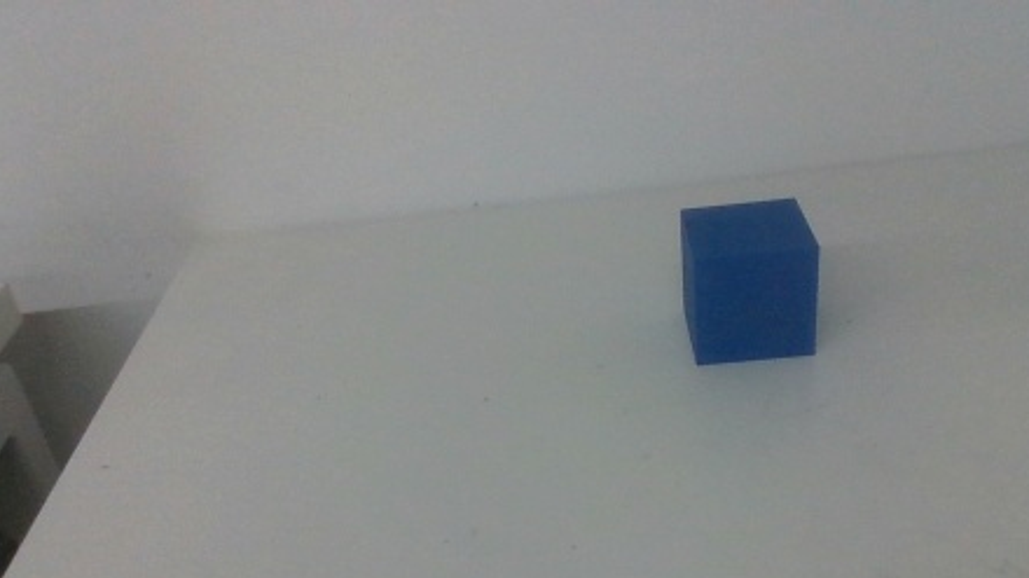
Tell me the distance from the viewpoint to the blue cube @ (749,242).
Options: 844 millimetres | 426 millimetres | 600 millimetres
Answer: 426 millimetres
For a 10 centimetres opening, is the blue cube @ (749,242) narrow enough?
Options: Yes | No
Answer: Yes
